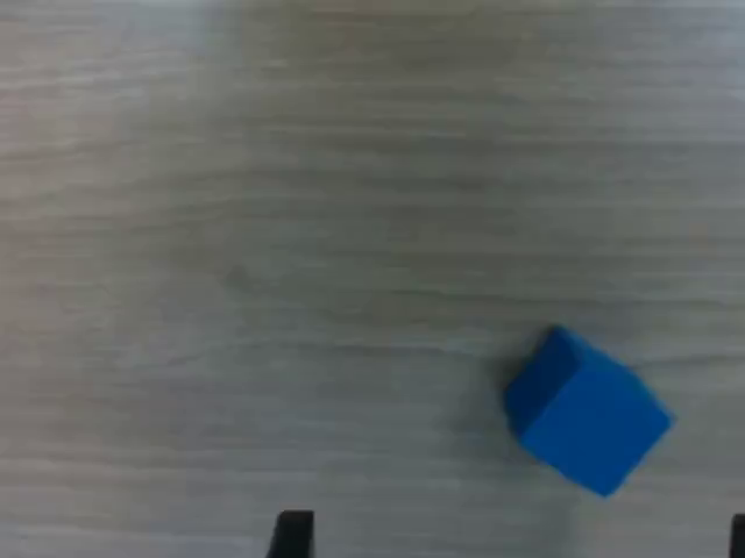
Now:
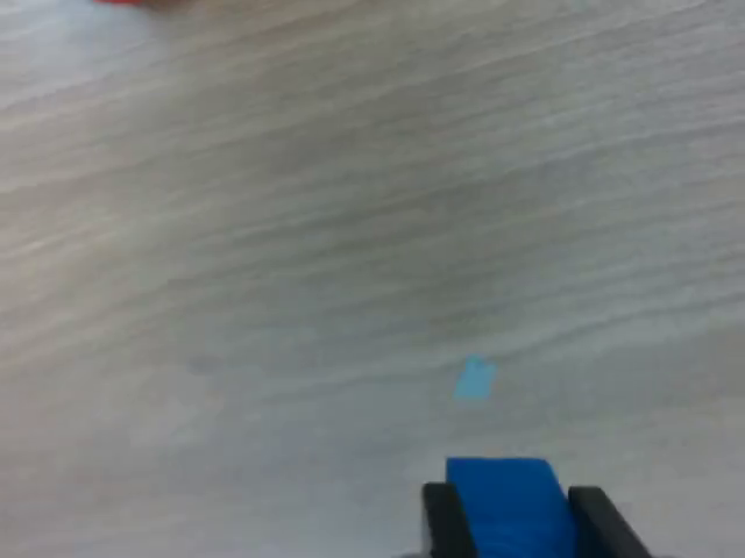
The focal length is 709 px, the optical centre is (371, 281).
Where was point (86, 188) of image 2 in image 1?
[171, 26]
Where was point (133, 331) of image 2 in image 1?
[170, 218]
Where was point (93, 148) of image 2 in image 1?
out of view
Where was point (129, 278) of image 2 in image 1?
[187, 151]
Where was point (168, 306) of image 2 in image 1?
[222, 197]
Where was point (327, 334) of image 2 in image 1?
[399, 281]
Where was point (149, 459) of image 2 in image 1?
[140, 382]
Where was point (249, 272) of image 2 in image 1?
[331, 181]
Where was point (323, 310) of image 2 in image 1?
[402, 250]
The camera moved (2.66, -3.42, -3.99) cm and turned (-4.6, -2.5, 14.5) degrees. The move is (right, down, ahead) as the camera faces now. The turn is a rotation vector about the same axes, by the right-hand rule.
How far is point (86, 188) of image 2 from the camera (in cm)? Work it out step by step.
Same point in image 1: (171, 26)
Lens distortion: small
With the camera's turn undone = (171, 26) rotated by (4.6, 2.5, -14.5) degrees = (133, 20)
Shift in y = 20 - 188 = -168 px
Pixels from centre = 20 - 281 = -261 px
Depth = (focal length · move down - pixels from centre · move ahead) / shift = (709 · (-3.42) - (-261) · (-3.99)) / (-168) = (-2424.78 - 1041.39) / (-168) = -3466.17 / (-168) = 20.6 cm
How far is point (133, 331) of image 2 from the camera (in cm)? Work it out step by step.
Same point in image 1: (170, 218)
Lens distortion: small
With the camera's turn undone = (170, 218) rotated by (4.6, 2.5, -14.5) degrees = (185, 210)
Shift in y = 210 - 331 = -121 px
Pixels from centre = 210 - 281 = -71 px
Depth = (focal length · move down - pixels from centre · move ahead) / shift = (709 · (-3.42) - (-71) · (-3.99)) / (-121) = (-2424.78 - 283.29) / (-121) = -2708.07 / (-121) = 22.4 cm
